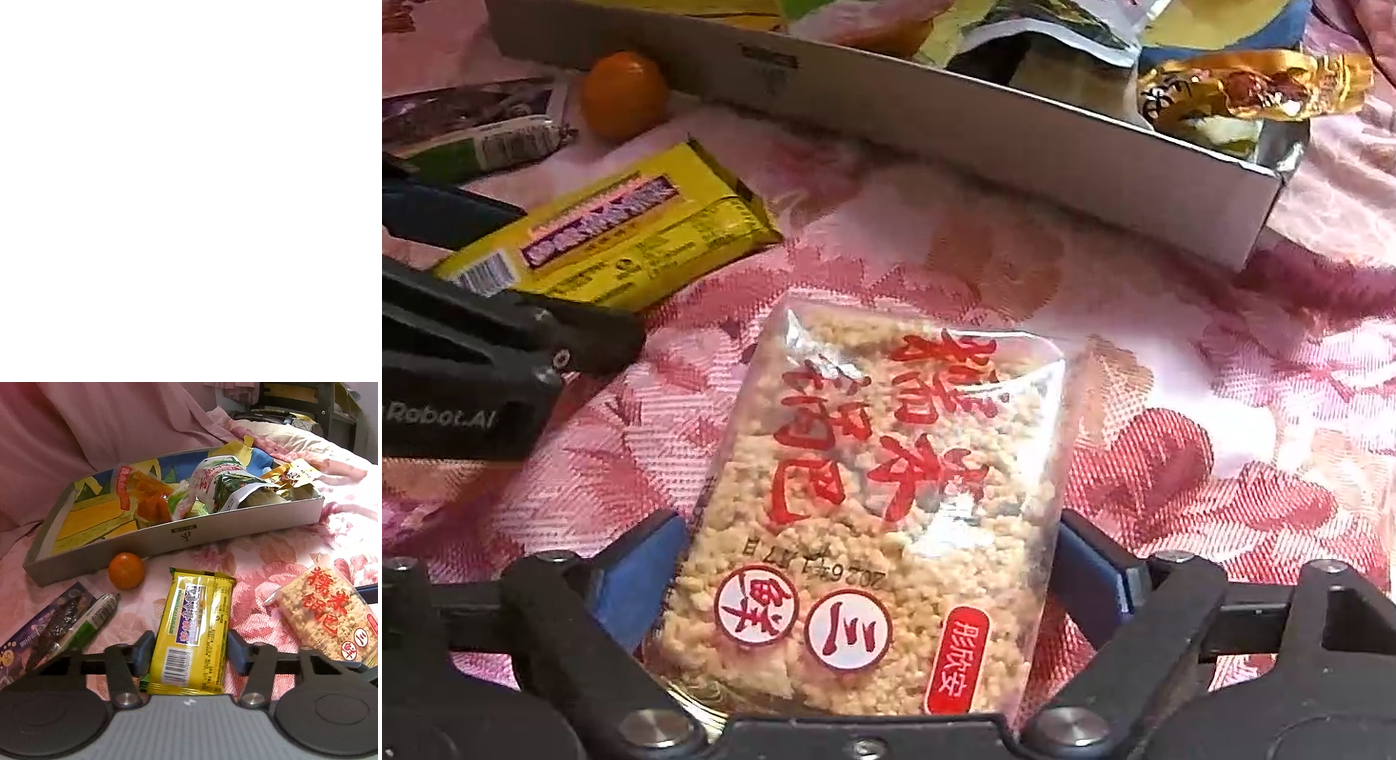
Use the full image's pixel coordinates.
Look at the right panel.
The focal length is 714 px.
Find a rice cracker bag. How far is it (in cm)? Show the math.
Location: (868, 514)
Edges: (704, 494), (1052, 550)
Apparent size = sqrt((1052 - 704)**2 + (550 - 494)**2) = 352 px
True size ~ 6.5 cm
Distance from the camera = focal length * true size / apparent size = 714 * 6.5 / 352 = 13.2 cm
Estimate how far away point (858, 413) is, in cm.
13.8
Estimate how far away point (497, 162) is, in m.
0.24
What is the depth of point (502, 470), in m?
0.16
